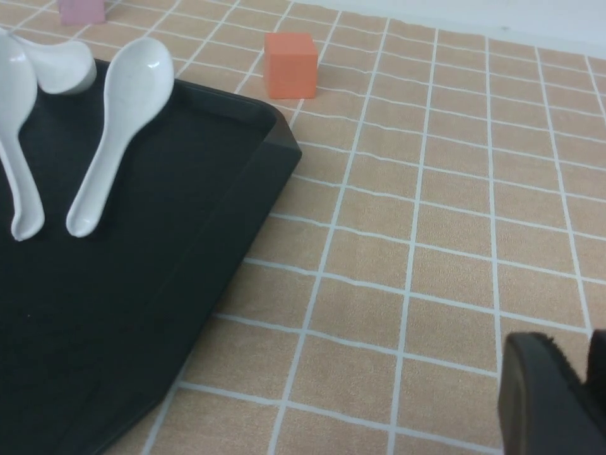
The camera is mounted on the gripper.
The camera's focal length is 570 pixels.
[request] Which is at a greater distance from the camera, the spot at (175, 81) or the spot at (593, 430)?
[reply] The spot at (175, 81)
[request] Which is at a greater distance from the camera, the spot at (123, 96) or the spot at (223, 365)?
[reply] The spot at (123, 96)
[request] Which is at a greater distance from the camera, the spot at (302, 407) or the spot at (571, 403)?
[reply] The spot at (302, 407)
[request] I'd like the distance from the camera to the spot at (225, 236). Measure in cm.
[reply] 28.8 centimeters
[request] Checking: how far is the spot at (571, 403) from the spot at (175, 81) (cm)?
[reply] 38.0 centimeters
[request] How far is the spot at (123, 96) to the spot at (223, 365) (cm)?
[reply] 21.0 centimeters
